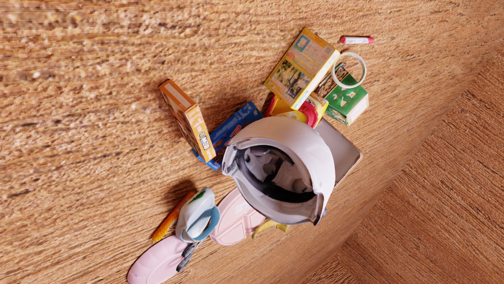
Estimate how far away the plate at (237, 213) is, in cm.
105.4
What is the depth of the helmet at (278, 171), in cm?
73.0
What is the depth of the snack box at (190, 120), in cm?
60.6
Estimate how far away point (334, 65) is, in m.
0.871
